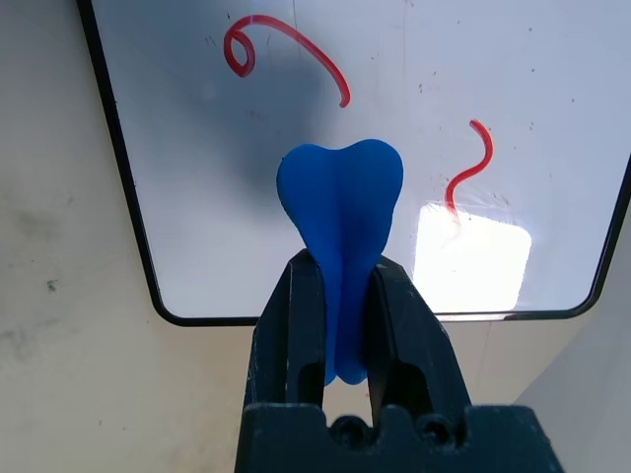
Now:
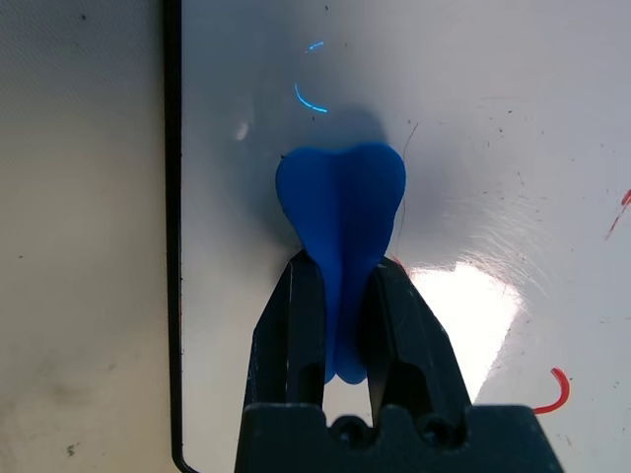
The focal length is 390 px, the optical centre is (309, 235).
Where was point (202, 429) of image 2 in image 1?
[183, 281]
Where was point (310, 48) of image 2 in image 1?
out of view
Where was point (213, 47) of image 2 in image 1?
out of view
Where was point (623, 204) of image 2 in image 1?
out of view
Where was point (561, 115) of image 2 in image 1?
out of view
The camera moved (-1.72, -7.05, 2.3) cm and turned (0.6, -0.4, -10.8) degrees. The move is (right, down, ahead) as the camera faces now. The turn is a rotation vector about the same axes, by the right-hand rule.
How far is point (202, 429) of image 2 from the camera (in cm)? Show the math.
Match in image 1: (183, 281)
Lens distortion: small
With the camera's turn undone = (183, 281) rotated by (-0.6, 0.4, 10.8) degrees = (179, 261)
Shift in y = 261 - 429 = -168 px
Pixels from centre = 261 - 235 = 26 px
Depth = (focal length * move down - pixels from centre * move ahead) / shift = (390 * (-7.05) - 26 * 2.3) / (-168) = (-2749.5 - 59.8) / (-168) = -2809.3 / (-168) = 16.7 cm
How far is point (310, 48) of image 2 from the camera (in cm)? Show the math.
Match in image 1: out of view, so can't triangulate
Estimated depth ≈ 10.9 cm
